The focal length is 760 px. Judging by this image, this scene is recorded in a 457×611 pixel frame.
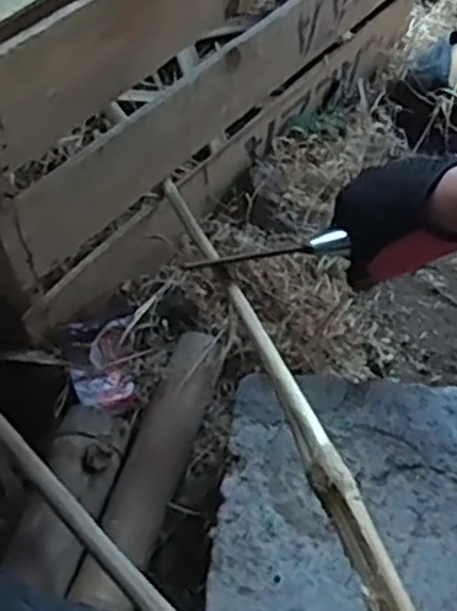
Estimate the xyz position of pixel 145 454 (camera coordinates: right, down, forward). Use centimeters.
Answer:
(-6.3, 11.4, 62.3)

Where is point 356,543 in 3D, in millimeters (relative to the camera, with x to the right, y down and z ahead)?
(66, 120, 400)

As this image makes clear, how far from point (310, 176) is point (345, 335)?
16.6cm

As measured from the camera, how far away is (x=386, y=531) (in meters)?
0.530

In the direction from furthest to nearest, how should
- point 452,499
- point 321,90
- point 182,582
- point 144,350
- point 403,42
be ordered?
point 403,42 > point 321,90 > point 144,350 > point 182,582 > point 452,499

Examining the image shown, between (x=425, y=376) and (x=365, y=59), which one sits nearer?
(x=425, y=376)

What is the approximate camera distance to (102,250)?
0.668m

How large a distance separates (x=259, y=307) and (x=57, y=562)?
0.267 meters

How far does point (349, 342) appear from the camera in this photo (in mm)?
718

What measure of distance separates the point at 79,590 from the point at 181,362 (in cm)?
19.1

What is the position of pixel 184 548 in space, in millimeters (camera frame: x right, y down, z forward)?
(-33, 193, 645)

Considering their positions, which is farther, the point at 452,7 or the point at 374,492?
the point at 452,7

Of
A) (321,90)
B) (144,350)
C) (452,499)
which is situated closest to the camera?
(452,499)

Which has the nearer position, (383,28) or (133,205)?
(133,205)

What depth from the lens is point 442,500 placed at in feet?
1.764

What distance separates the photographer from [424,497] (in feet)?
1.774

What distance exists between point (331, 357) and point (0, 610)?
0.339 metres

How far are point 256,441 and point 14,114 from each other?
28.3 cm

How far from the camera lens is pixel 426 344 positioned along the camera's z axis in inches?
28.49

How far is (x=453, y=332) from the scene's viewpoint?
2.398 ft

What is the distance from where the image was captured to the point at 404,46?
911 mm

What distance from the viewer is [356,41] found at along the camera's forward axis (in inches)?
33.31

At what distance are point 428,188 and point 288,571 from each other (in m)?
0.274
